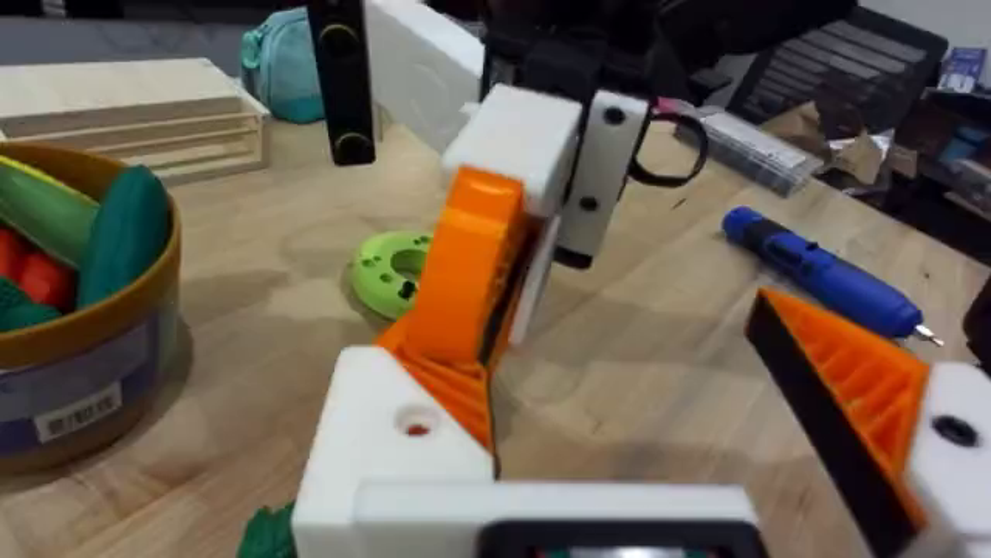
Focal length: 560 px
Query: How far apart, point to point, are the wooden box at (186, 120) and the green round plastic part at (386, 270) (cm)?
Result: 20.8 cm
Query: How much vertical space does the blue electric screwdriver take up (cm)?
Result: 4.3 cm
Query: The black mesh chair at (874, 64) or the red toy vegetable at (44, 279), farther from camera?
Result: The black mesh chair
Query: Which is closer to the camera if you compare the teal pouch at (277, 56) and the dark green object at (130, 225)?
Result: The dark green object
